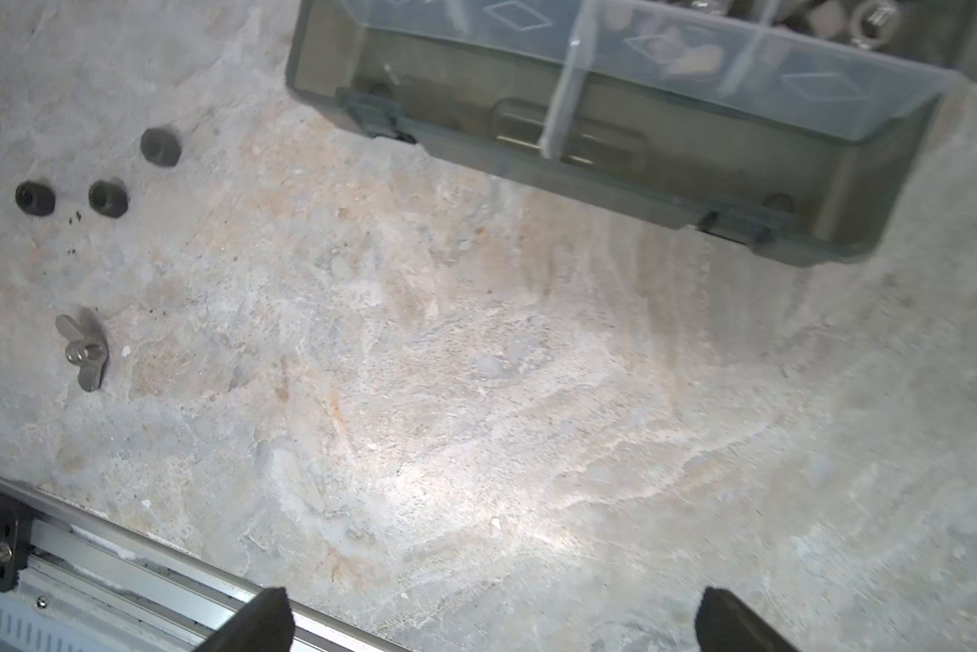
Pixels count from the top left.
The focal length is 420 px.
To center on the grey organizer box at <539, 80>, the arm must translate right.
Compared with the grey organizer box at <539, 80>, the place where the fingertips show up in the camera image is lower.
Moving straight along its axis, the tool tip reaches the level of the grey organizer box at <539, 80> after 22.7 centimeters.
